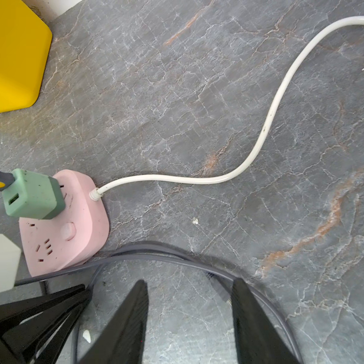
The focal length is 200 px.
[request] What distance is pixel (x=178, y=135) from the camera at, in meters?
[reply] 0.230
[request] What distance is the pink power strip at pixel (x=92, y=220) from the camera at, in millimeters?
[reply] 214
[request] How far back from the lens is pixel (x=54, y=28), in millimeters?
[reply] 368
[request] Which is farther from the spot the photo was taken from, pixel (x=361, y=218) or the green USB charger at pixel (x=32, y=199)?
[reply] green USB charger at pixel (x=32, y=199)
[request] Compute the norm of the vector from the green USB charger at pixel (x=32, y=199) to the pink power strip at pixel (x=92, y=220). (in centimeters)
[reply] 5.6
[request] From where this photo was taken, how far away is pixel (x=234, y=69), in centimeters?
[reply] 22.1
